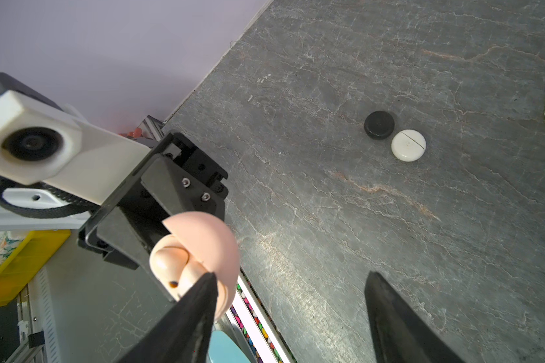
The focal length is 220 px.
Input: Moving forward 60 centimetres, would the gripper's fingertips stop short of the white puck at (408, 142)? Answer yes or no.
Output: no
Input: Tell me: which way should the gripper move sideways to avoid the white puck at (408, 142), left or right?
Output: left
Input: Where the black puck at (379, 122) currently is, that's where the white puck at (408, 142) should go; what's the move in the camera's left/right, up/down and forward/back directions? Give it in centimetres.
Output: left by 3.4 centimetres / up by 3.6 centimetres / forward by 2.9 centimetres
